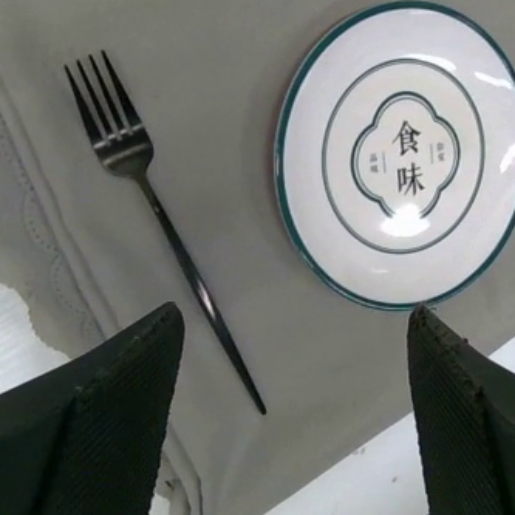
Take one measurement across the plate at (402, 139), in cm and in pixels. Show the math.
True size ≈ 17.9 cm
Opposite edges: (402, 2), (402, 308)
Apparent size = 308 - 2 = 306 px
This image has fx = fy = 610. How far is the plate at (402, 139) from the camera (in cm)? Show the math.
Distance from the camera = focal length × true size / apparent size = 610 × 17.9 / 306 = 35.7 cm
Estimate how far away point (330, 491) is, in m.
0.402
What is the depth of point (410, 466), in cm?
43.0
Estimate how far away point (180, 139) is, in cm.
31.3
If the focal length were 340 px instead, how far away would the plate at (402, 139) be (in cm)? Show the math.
Distance from the camera = focal length × true size / apparent size = 340 × 17.9 / 306 = 19.9 cm
